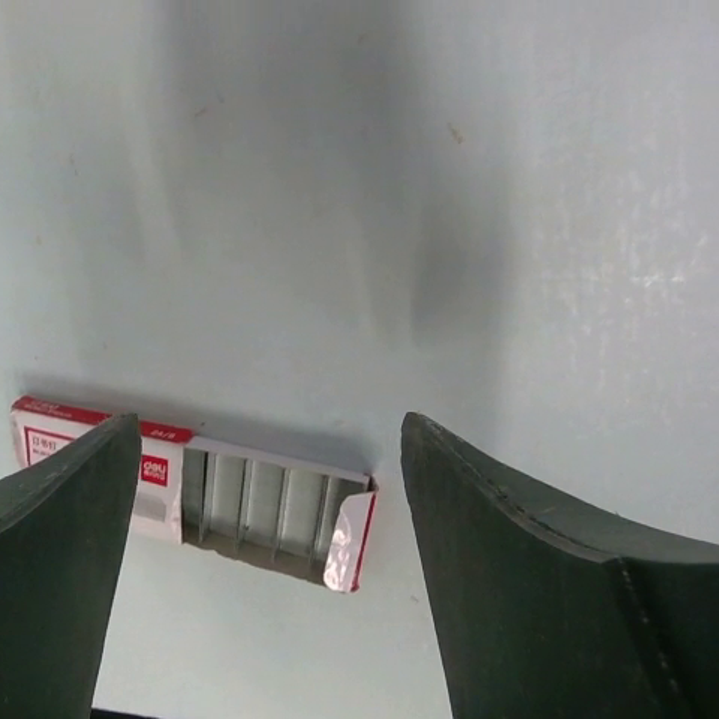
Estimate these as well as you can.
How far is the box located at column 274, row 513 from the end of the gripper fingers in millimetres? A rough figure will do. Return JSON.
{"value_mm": 49}
